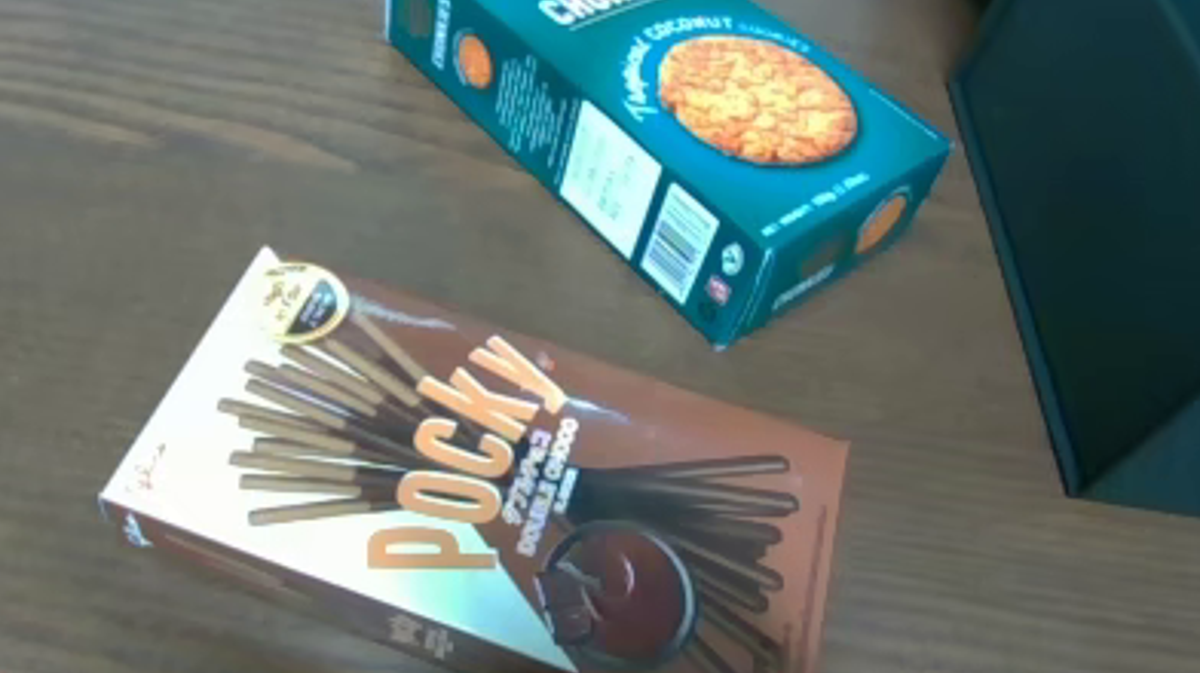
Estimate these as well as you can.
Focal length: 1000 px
Q1. Could you tell me the width of the brown Pocky stick box near x=491, y=542? Measure in millimeters.
A1. 75 mm

Q2. Give me a length estimate for the brown Pocky stick box near x=491, y=542. Measure in millimeters.
A2. 145 mm

Q3. I'd like the distance from the camera to the brown Pocky stick box near x=491, y=542. Measure in millimeters.
A3. 202 mm

